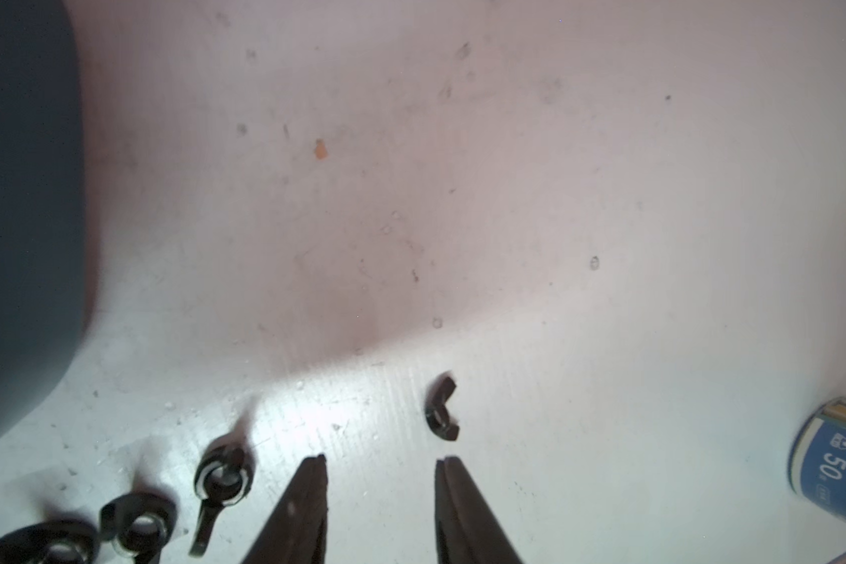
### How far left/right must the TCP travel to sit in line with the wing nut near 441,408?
22 millimetres to the right

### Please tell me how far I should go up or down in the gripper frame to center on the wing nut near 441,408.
21 millimetres down

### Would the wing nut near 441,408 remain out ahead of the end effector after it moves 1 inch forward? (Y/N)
Y

